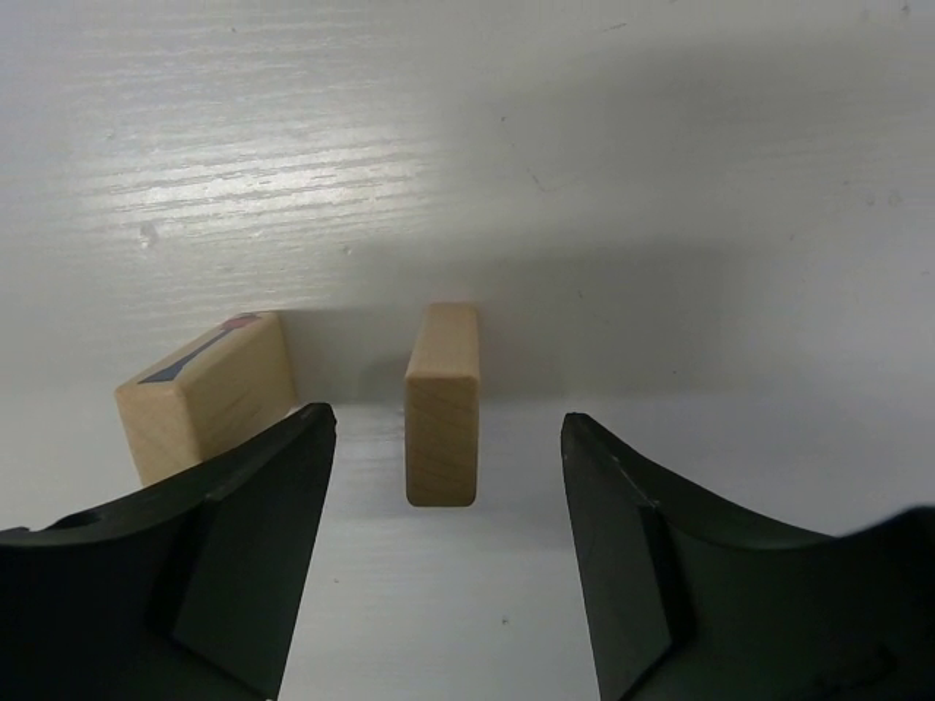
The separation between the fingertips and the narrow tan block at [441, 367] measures 4.0 cm.
